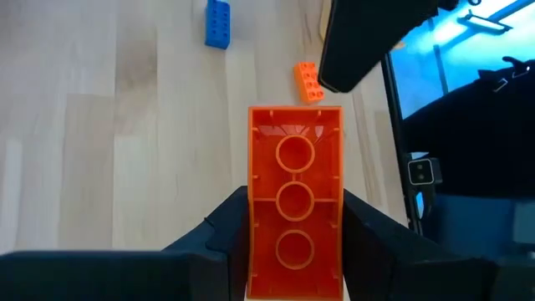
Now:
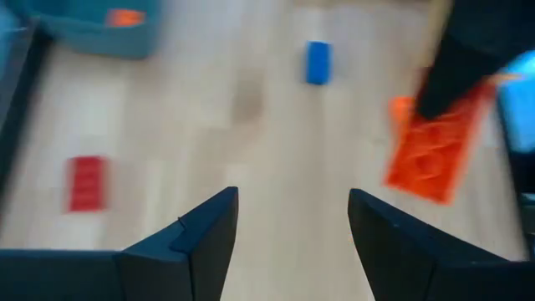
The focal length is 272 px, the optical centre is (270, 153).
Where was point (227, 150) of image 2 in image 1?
[114, 121]
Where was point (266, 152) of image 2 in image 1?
[162, 122]
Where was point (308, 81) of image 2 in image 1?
[207, 44]
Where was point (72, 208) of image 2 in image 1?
out of view
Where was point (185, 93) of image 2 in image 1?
[51, 52]
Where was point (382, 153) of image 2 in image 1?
hidden
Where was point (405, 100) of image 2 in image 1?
[306, 66]
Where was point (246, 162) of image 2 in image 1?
[138, 134]
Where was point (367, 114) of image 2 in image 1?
[270, 79]
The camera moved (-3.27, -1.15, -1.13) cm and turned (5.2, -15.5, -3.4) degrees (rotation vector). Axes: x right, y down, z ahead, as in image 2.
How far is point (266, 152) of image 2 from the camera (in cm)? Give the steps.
Match in image 1: (162, 122)
Lens distortion: small
With the camera's turn undone = (162, 122) rotated by (-5.2, 15.5, 3.4) degrees = (242, 144)
Parallax in x = 242 − 266 = -24 px
Pixels from centre = 242 − 270 = -28 px
Depth = (focal length × move right − pixels from centre × move ahead) ÷ parallax = (272 × (-3.27) − (-28) × (-1.13)) ÷ (-24) = (-889.44 − 31.64) ÷ (-24) = -921.08 ÷ (-24) = 38.4 cm
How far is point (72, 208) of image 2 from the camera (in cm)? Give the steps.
Match in image 1: out of view, so can't triangulate
Estimated depth ≈ 29.6 cm
